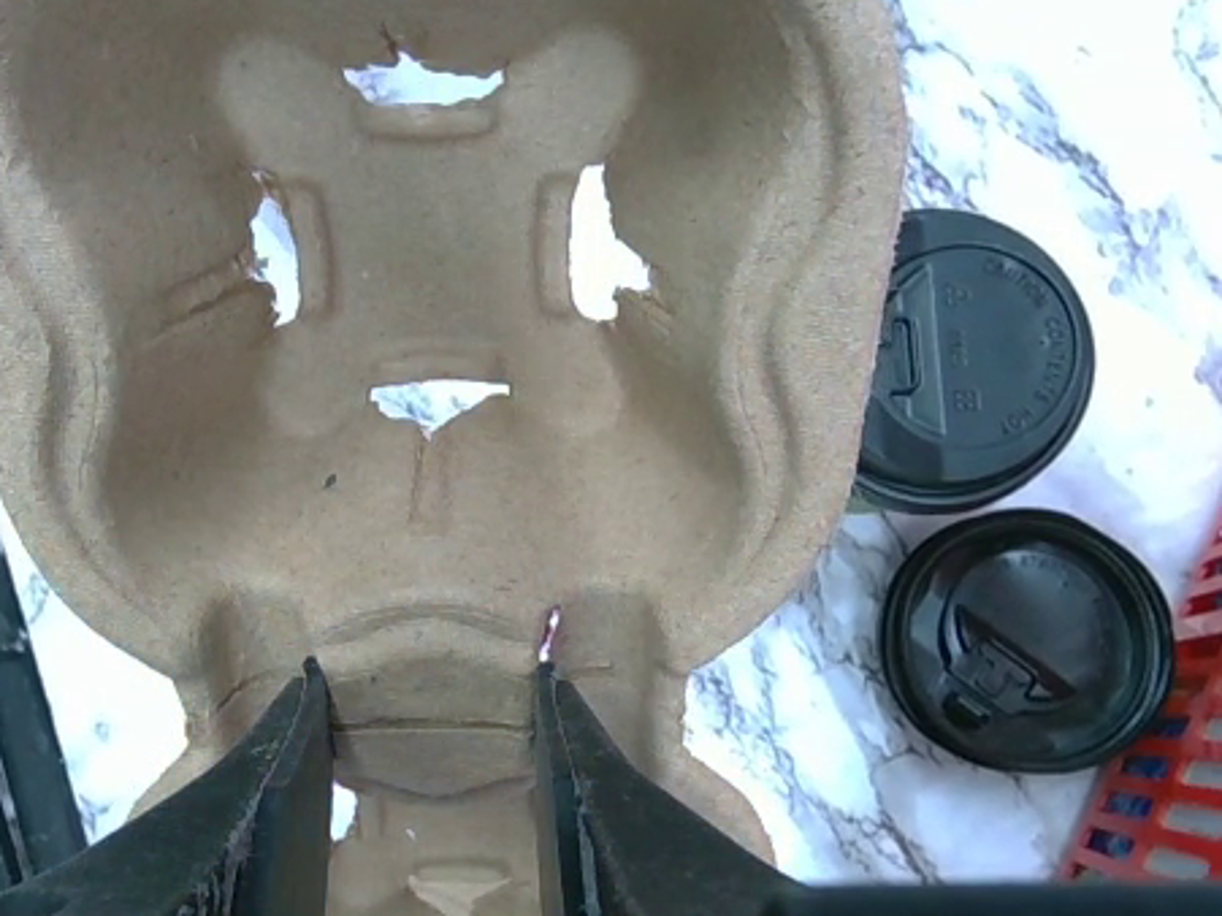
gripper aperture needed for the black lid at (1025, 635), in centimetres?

roughly 9.6 centimetres

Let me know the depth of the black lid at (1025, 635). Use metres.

roughly 0.376 metres

